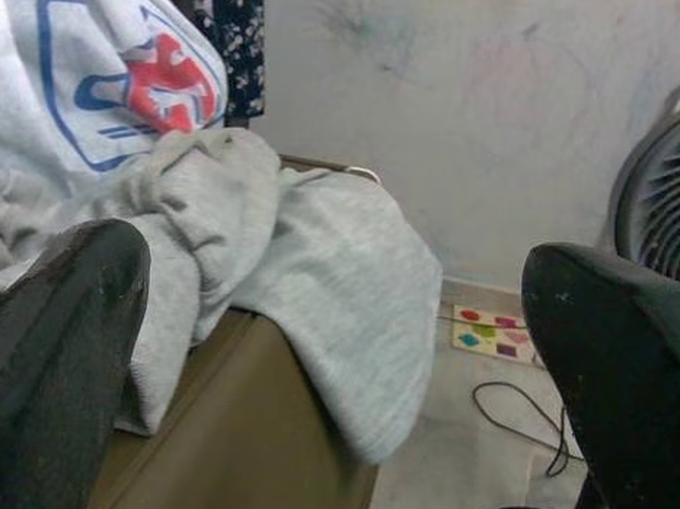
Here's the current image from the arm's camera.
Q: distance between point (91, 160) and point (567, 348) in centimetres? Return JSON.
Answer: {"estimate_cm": 27.6}
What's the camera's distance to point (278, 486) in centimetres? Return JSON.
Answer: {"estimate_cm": 26.9}
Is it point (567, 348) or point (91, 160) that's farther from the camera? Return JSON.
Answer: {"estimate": "point (91, 160)"}
